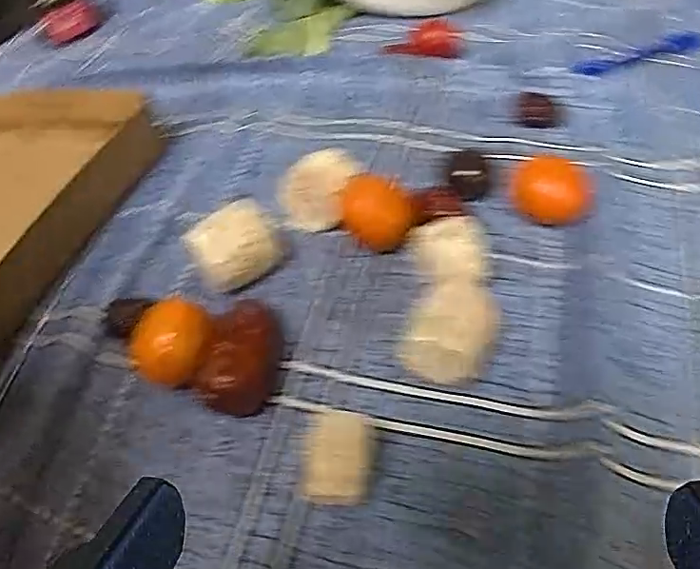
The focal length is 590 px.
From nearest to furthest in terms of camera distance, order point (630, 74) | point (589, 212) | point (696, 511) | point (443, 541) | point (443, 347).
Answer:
1. point (696, 511)
2. point (443, 541)
3. point (443, 347)
4. point (589, 212)
5. point (630, 74)

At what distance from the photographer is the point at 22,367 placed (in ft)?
0.77

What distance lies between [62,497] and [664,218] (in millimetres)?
281

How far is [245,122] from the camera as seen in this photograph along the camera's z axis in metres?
0.33

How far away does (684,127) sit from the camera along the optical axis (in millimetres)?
280

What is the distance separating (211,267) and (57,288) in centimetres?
9.9

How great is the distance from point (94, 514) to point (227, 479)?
0.05m

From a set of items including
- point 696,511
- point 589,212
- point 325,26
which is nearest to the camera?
point 696,511

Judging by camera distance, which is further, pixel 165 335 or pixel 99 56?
pixel 99 56

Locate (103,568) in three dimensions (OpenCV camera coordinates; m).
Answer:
(-0.038, 0.041, 0.075)

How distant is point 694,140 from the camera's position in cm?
27.1

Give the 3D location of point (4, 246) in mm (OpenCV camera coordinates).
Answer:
(-201, -24, 295)

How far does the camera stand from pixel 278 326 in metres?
0.22

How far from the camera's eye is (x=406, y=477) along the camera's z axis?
18.1 cm

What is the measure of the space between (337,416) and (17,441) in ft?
0.47

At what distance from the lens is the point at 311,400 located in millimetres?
206

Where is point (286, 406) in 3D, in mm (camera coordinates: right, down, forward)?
(-23, 43, 206)

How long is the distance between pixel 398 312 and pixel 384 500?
77 mm

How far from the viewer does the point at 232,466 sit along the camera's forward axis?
0.19 meters

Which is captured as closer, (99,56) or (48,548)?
(48,548)

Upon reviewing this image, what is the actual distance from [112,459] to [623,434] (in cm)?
18.4

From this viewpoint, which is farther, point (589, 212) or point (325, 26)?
point (325, 26)

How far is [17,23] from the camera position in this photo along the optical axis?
3.707 feet
